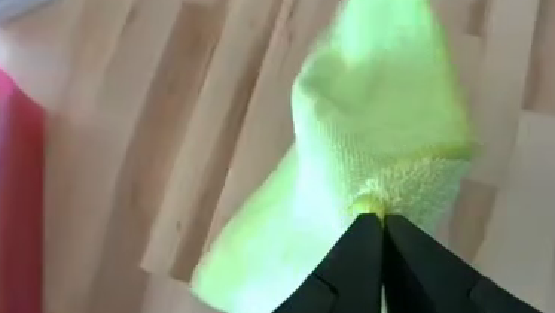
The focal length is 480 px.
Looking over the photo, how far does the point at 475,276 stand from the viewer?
0.232 feet

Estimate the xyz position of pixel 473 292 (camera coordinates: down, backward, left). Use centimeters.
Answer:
(1.9, -6.6, -2.8)

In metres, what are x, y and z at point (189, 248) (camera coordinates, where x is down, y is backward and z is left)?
(0.070, -0.383, 0.066)

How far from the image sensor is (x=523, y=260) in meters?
0.342

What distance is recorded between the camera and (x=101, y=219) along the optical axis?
1.311ft

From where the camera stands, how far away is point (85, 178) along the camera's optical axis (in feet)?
1.346

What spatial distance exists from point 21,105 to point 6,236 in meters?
0.103

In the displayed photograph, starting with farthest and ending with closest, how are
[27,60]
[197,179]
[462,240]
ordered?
[27,60] > [197,179] > [462,240]

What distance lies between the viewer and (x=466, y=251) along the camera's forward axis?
35.0 cm

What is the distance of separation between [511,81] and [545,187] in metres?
0.092

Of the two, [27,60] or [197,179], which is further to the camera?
[27,60]

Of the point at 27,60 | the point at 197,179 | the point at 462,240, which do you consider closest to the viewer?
the point at 462,240

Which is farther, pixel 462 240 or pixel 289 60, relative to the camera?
pixel 289 60

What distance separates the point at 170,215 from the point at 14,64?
0.645 ft

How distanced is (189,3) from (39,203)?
0.205 meters

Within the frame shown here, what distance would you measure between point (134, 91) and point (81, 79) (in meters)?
0.049

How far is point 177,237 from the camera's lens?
387mm

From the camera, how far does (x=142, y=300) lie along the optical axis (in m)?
0.379

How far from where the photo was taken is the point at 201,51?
1.392 ft

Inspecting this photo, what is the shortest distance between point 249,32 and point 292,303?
38.0 centimetres

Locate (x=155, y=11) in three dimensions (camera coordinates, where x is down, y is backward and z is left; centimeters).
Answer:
(-12.8, -44.1, 10.5)

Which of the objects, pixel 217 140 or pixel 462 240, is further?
pixel 217 140

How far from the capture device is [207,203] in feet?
1.280
